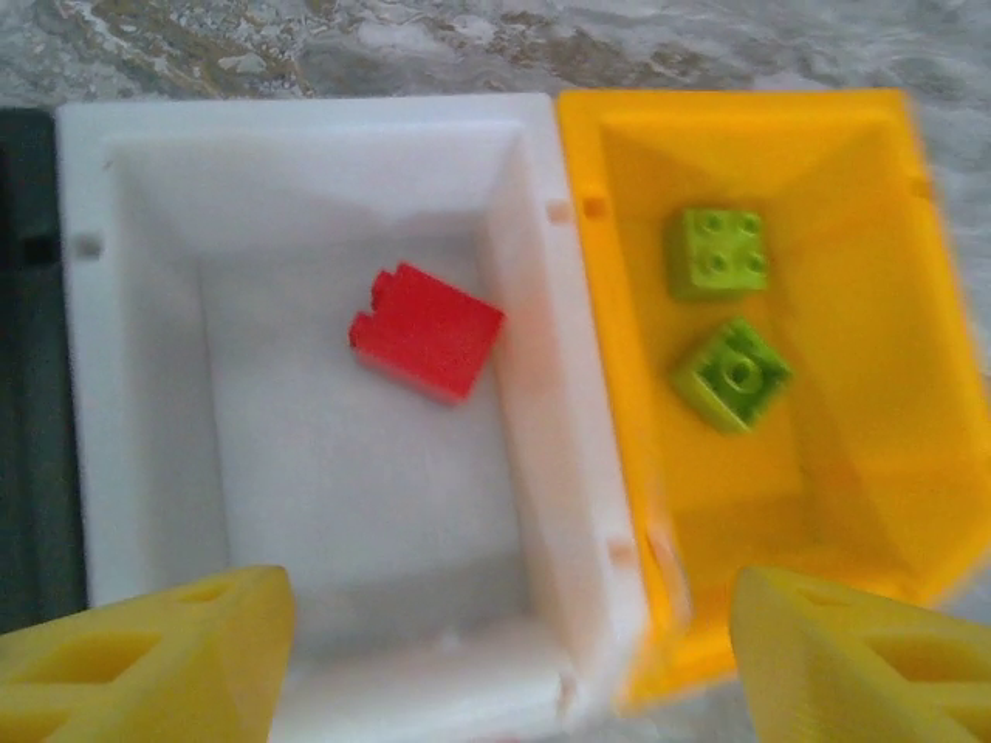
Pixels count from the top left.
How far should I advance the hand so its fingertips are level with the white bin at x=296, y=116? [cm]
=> 9.3 cm
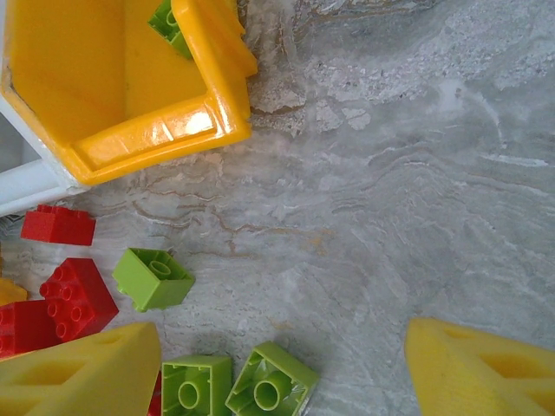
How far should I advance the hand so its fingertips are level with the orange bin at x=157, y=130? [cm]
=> 11.6 cm
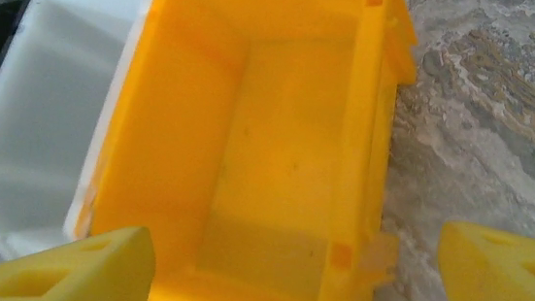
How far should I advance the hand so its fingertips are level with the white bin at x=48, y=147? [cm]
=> 15.3 cm
